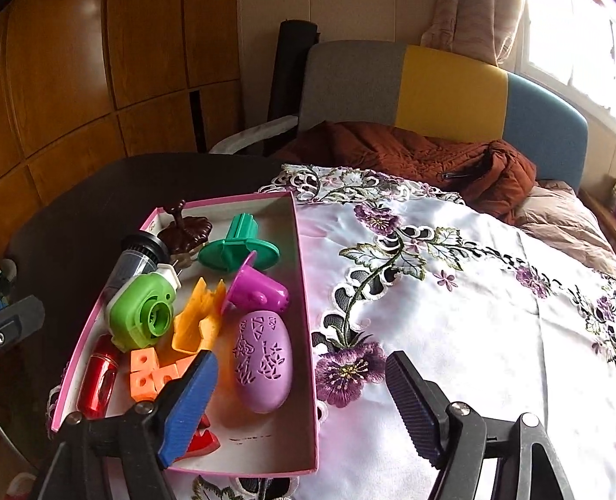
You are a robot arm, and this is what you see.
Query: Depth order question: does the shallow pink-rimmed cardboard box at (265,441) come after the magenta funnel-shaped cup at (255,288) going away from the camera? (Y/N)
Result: N
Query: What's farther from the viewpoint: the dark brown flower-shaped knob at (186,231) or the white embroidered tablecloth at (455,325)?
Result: dark brown flower-shaped knob
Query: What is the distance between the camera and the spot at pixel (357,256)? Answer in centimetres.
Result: 27.6
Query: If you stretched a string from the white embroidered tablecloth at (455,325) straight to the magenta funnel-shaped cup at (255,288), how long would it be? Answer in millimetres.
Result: 175
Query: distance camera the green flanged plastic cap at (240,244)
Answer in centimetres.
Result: 23.2
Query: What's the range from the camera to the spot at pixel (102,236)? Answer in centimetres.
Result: 32.5
